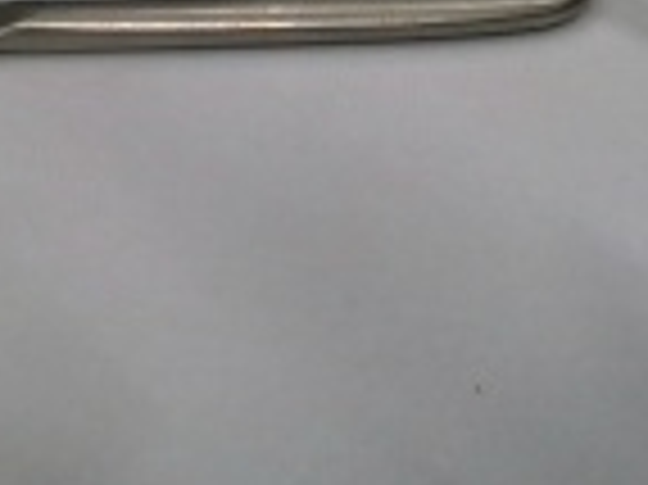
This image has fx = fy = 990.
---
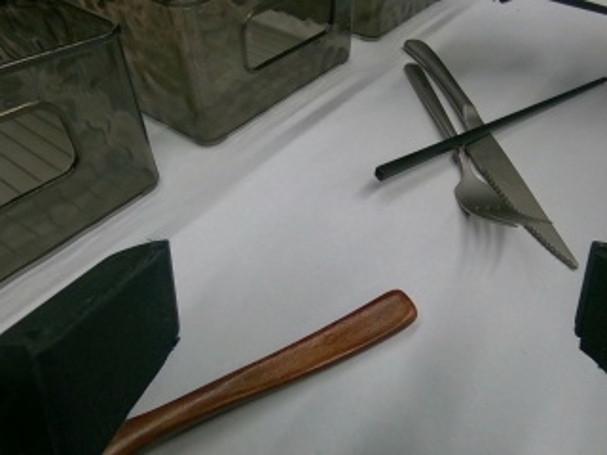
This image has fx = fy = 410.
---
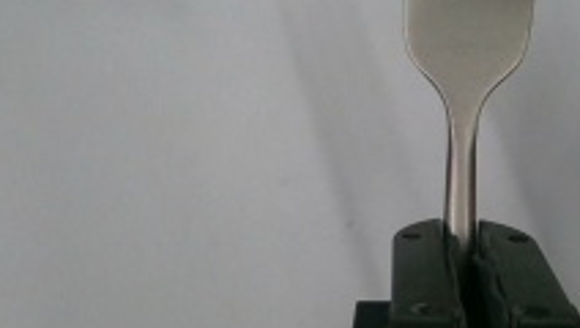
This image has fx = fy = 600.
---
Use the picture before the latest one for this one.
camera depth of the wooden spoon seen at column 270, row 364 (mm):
148
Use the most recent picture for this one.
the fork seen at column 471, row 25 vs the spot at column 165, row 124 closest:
fork seen at column 471, row 25
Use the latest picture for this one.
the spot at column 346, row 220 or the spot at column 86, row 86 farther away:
spot at column 86, row 86
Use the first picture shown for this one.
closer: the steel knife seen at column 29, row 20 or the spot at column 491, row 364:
spot at column 491, row 364
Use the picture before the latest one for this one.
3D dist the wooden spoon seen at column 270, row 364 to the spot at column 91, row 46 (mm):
133
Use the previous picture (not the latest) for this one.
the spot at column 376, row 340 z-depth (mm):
154
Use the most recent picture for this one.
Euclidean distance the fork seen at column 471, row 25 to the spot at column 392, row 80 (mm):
57
